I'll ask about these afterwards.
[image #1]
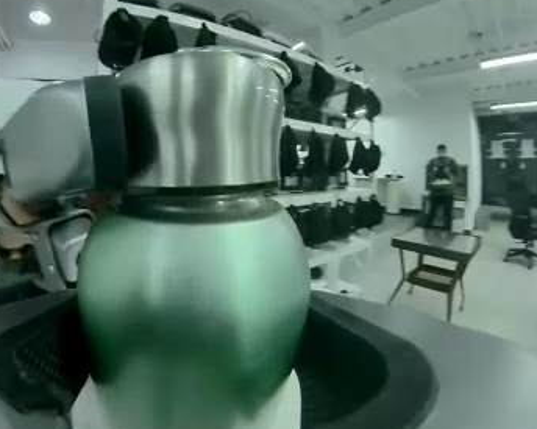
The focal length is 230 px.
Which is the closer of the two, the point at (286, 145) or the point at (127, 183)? The point at (127, 183).
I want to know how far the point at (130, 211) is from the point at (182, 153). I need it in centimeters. 2.2 cm.
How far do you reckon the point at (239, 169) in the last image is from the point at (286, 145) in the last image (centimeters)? 121.5 cm.
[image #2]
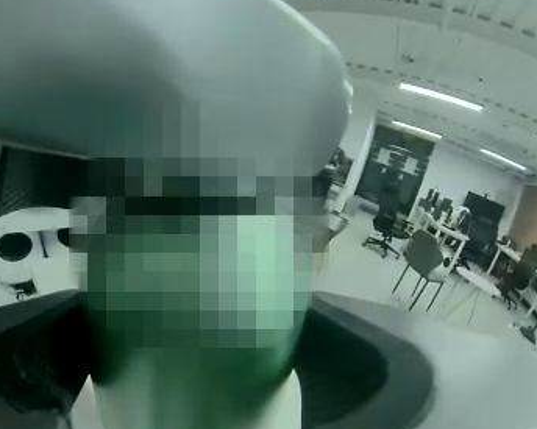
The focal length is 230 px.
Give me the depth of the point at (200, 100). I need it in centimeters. 5.1 cm.
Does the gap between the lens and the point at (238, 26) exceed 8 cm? No.
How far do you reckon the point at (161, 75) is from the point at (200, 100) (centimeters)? 1.1 cm.
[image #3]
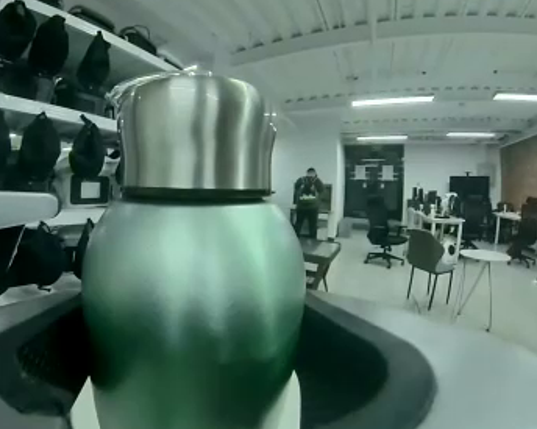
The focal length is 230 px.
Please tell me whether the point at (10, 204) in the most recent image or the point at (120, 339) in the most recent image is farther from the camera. The point at (10, 204) in the most recent image.
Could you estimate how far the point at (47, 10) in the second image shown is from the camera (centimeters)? 2.1 cm.
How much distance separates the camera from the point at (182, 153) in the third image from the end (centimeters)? 5.5 cm.
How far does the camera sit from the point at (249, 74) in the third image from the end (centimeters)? 5.8 cm.
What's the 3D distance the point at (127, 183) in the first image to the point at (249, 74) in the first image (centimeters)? 4.7 cm.
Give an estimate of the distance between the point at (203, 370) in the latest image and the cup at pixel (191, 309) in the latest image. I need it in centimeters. 1.9 cm.
